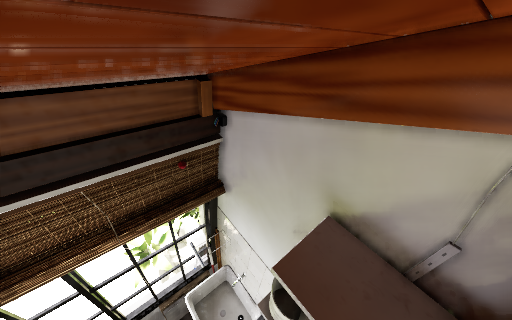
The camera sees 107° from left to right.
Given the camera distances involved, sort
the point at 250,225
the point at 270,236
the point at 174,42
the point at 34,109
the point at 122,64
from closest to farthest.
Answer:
1. the point at 174,42
2. the point at 122,64
3. the point at 34,109
4. the point at 270,236
5. the point at 250,225

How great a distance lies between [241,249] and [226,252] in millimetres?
401

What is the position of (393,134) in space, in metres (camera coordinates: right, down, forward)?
(0.328, -0.061, 0.459)

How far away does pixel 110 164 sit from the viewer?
31.64 inches

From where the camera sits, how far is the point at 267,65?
0.62m

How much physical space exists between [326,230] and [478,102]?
472 mm

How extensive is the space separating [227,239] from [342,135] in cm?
139.6

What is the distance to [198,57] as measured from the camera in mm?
321

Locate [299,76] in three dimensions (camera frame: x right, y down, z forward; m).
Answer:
(0.123, -0.235, 0.542)

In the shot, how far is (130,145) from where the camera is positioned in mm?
815

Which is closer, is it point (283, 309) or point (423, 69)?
point (423, 69)

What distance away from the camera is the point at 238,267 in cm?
166.9

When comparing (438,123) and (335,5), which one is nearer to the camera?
(335,5)

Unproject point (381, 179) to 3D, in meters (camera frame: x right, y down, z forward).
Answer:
(0.336, 0.052, 0.515)

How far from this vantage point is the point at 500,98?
0.29m

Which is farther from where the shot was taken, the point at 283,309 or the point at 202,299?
the point at 202,299

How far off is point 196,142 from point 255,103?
1.512ft

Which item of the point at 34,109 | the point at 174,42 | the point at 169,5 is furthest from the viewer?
the point at 34,109

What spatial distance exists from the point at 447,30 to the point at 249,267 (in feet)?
5.22

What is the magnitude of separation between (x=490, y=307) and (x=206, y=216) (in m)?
1.48

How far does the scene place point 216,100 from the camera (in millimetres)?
928

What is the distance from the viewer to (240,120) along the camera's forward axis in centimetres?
91.9

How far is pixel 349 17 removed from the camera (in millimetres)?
175
